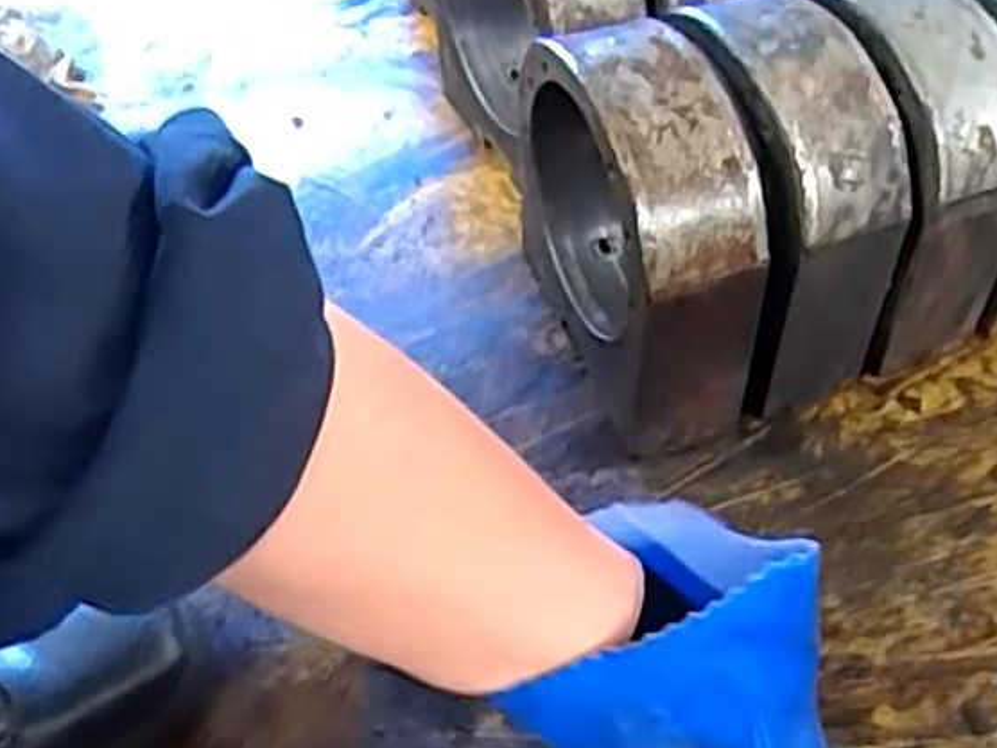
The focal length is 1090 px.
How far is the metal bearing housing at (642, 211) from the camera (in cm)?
74.4
